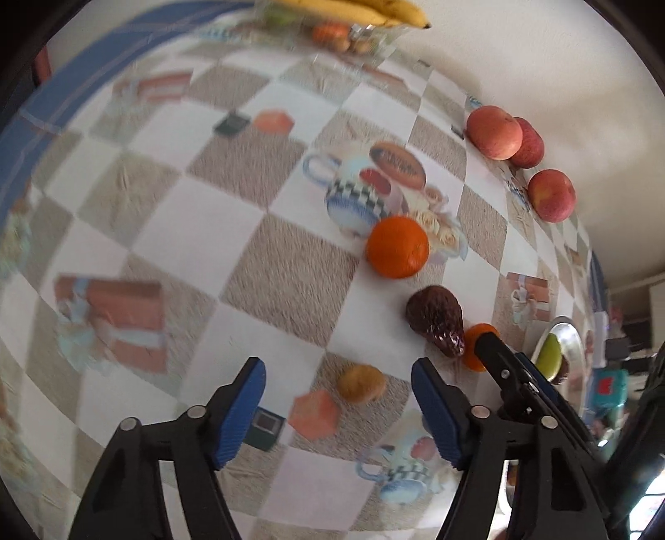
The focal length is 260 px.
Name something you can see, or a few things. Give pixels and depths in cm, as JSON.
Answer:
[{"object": "checkered tablecloth", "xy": [166, 233], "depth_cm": 12.2}]

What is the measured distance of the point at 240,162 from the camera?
5.63 inches

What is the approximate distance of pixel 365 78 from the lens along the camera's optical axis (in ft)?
0.649

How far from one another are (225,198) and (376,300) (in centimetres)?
11.3

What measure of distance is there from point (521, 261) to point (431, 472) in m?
0.219

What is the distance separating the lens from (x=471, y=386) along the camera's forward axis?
0.568 ft

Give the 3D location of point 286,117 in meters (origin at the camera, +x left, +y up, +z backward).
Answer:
(0.038, 0.133, -0.159)

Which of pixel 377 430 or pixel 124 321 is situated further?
pixel 377 430

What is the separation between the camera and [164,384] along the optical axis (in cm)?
10.8

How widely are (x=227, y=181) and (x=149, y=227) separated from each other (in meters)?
0.056

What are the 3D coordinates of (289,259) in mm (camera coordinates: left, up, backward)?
(27, 19, -145)

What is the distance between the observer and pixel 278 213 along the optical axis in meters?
0.147

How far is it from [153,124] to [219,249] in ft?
0.413

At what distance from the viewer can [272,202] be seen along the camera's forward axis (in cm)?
14.6

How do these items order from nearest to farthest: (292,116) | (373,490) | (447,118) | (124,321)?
(124,321) → (373,490) → (292,116) → (447,118)

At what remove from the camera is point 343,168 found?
6.53 inches

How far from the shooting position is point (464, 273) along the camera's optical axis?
0.188 m

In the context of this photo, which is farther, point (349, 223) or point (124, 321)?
point (349, 223)
